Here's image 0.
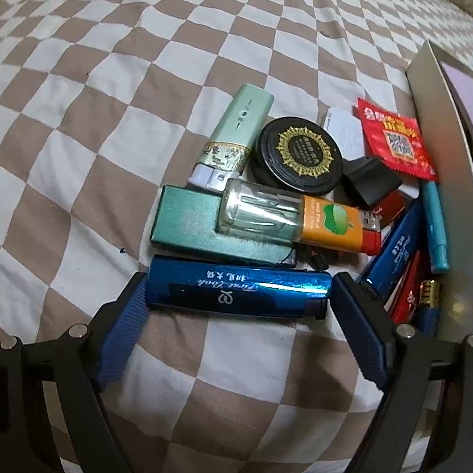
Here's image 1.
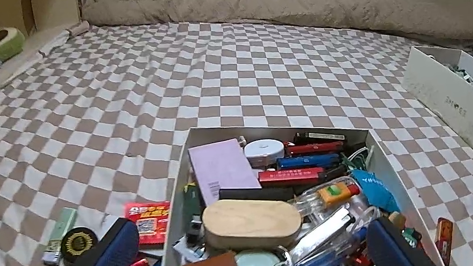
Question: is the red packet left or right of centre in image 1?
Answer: left

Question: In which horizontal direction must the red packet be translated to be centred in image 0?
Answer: left

